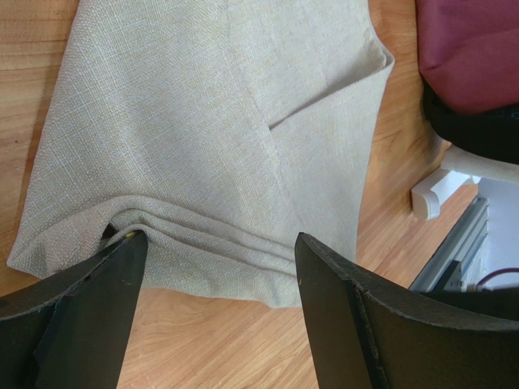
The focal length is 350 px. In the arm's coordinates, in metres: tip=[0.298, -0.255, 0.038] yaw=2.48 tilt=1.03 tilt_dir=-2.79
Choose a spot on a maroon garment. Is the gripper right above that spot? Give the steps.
Maroon garment: pixel (489, 39)
Where the gripper would land: (181, 234)
Error right in the image: about 0.323 m
Error up in the image: about 0.163 m
Image right, in the arm's axes = (cos(yaw), sin(yaw)) = (cos(2.48), sin(2.48)) = (-0.789, 0.614)
Image up, in the arm's axes = (-sin(yaw), cos(yaw)) = (-0.614, -0.789)
Move = error right * image right + error up * image up = 0.323 * (-0.789, 0.614) + 0.163 * (-0.614, -0.789) = (-0.355, 0.070) m
New position = tip + move = (0.298, -0.255) + (-0.355, 0.070) = (-0.057, -0.185) m
Length of the move = sqrt((-0.355)^2 + 0.070^2) = 0.362 m
Lined up (within 0.02 m)? 0.362 >= 0.02, so no
